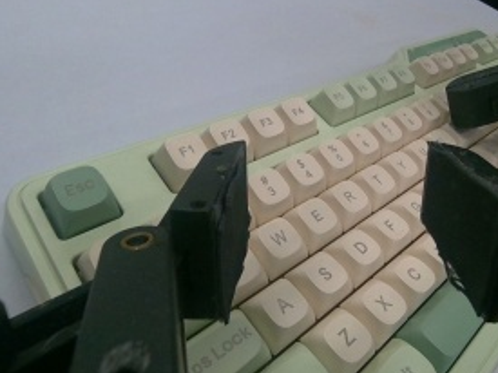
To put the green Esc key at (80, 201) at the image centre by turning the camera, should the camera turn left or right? left
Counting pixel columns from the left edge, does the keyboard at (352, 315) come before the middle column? no
